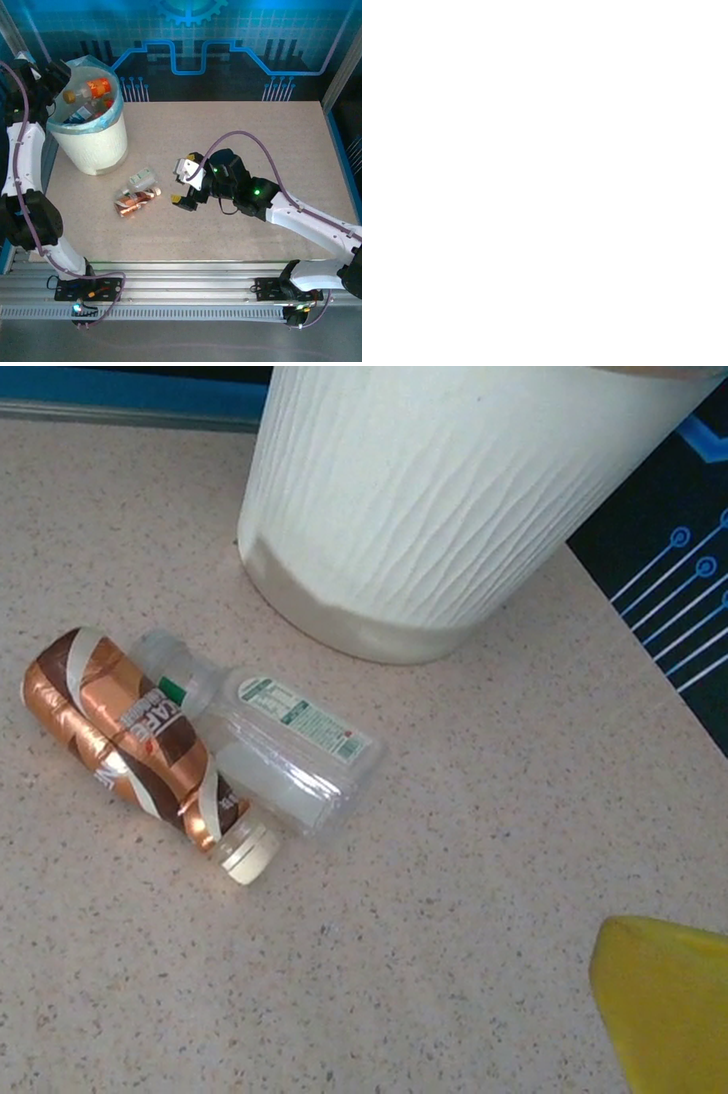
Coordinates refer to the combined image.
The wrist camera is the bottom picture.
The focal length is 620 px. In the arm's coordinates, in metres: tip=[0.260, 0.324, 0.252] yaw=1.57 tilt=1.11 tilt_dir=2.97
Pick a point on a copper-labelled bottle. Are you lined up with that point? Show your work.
Copper-labelled bottle: pixel (135, 744)
Where the gripper would land if lowered straight down: (117, 1090)
Gap right in the picture ≈ -0.016 m (measured in the arm's xy plane; from this camera angle, the point appears right of the landing spot)
Gap up in the picture ≈ 0.149 m
Picture right, in the arm's axes = (cos(yaw), sin(yaw)) = (cos(1.57), sin(1.57)) = (0.001, 1.000)
Picture up, in the arm's axes = (-sin(yaw), cos(yaw)) = (-1.000, 0.001)
Move = gap right × picture right + gap up × picture up = -0.016 × (0.001, 1.000) + 0.149 × (-1.000, 0.001) = (-0.149, -0.016) m
New position = tip + move = (0.260, 0.324) + (-0.149, -0.016) = (0.111, 0.308) m
Distance to move = √((-0.149)² + (-0.016)²) = 0.150 m
Lined up (within 0.02 m)? 0.150 ≥ 0.02, so no
